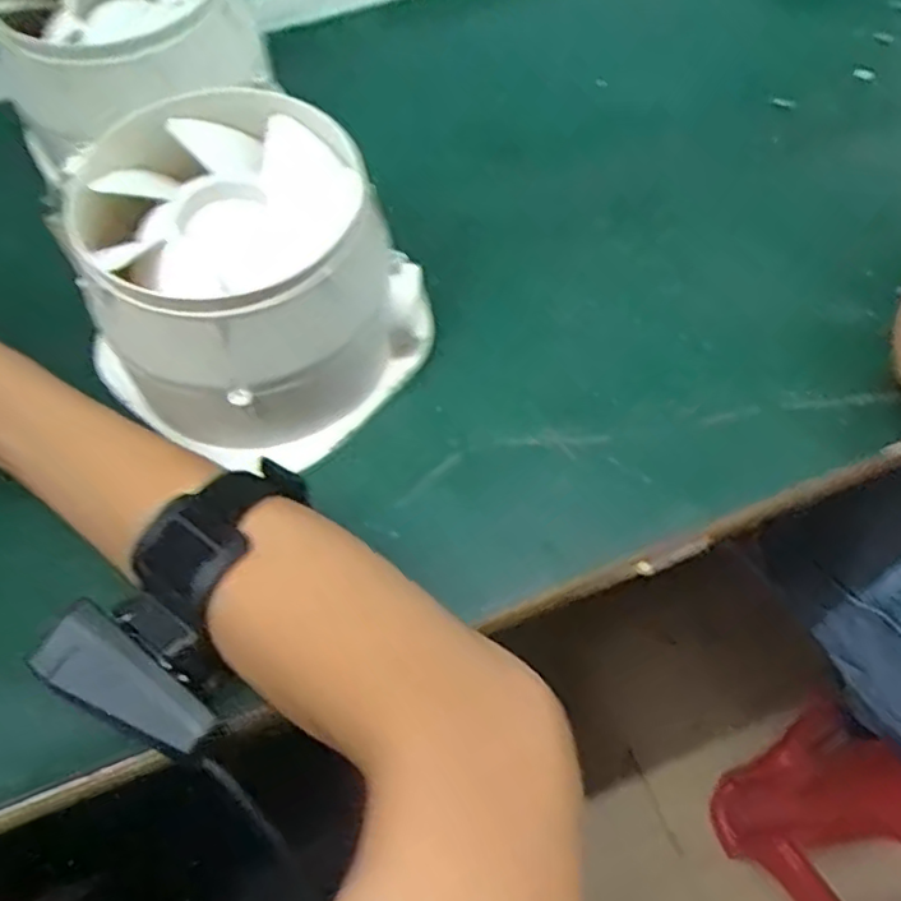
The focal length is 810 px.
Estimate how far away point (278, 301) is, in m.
0.312
